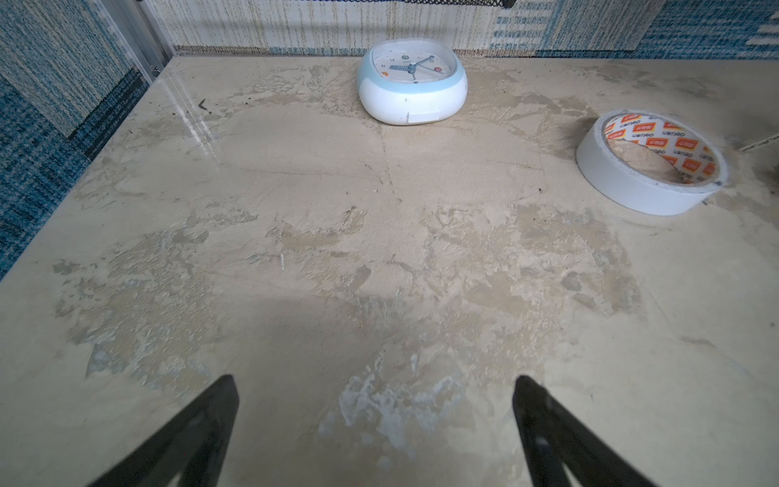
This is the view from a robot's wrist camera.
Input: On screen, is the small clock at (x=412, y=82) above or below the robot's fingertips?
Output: Above.
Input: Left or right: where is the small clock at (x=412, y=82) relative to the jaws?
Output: Right.
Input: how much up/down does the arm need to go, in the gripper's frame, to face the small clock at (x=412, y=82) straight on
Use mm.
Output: Up by 93 millimeters.
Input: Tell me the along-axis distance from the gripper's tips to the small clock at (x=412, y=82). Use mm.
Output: About 212 millimeters.
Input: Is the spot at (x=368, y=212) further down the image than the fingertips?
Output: No.
